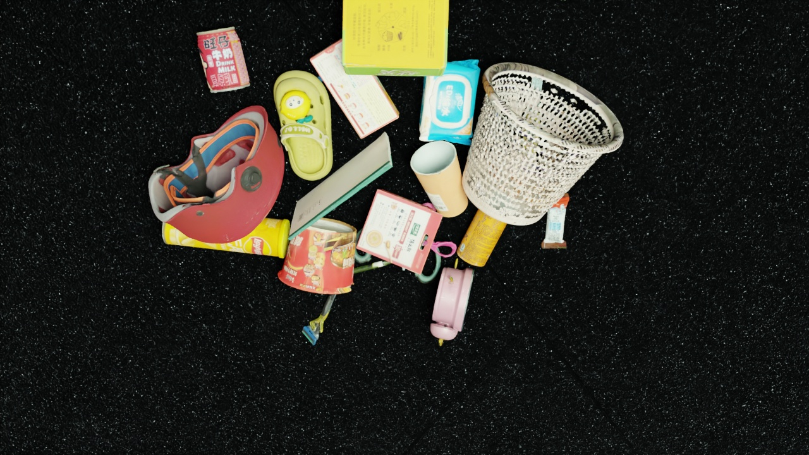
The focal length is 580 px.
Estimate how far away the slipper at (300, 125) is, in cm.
97.3
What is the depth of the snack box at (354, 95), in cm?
96.2
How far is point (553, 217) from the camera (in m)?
1.045
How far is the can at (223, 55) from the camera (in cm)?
93.7
